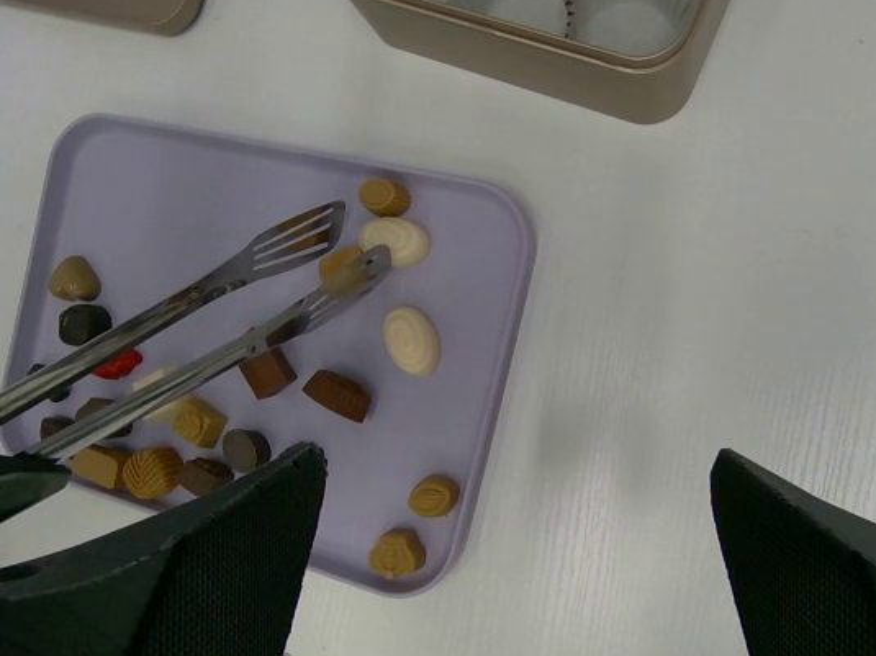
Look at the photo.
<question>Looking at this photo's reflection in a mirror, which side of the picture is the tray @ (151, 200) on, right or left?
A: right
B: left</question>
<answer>A</answer>
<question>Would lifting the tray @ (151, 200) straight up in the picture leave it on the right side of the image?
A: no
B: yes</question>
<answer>A</answer>
